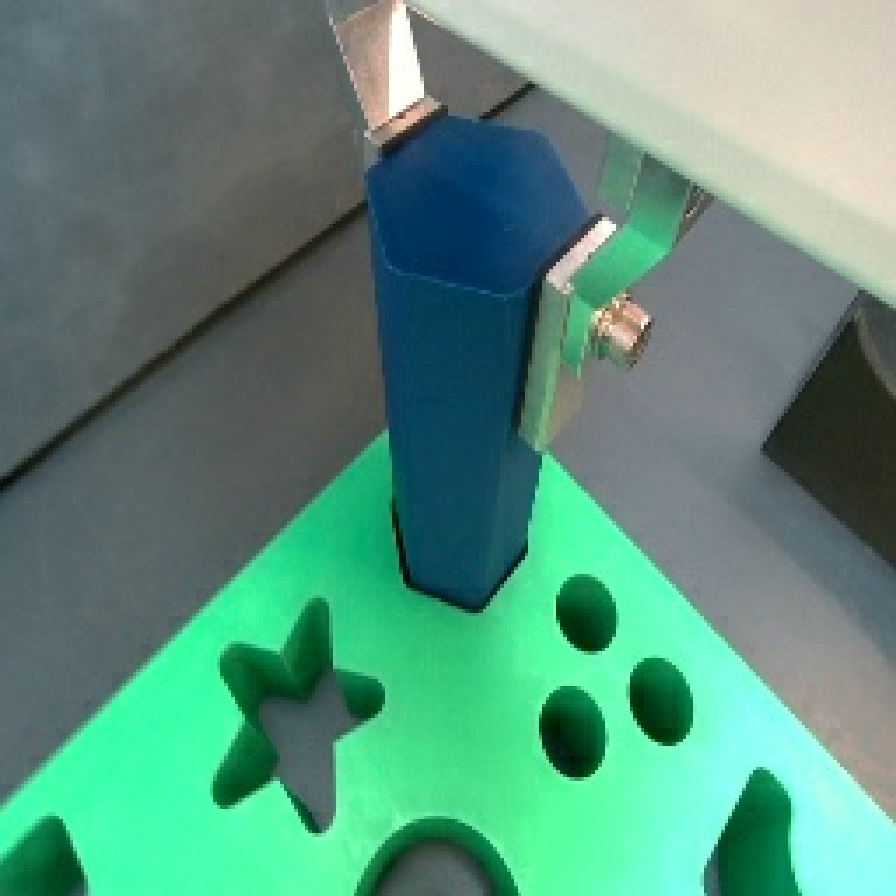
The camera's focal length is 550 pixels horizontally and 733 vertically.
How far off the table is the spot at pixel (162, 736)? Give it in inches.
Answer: 1.9
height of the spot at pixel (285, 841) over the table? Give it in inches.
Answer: 1.9
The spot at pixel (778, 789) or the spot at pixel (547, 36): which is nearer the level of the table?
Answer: spot at pixel (778, 789)
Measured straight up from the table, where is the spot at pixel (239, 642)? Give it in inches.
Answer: 1.9
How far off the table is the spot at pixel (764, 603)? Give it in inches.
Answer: 0.0
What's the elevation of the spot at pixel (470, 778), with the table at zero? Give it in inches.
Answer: 1.9
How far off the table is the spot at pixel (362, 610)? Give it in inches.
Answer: 1.9
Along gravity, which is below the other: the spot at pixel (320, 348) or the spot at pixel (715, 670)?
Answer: spot at pixel (320, 348)
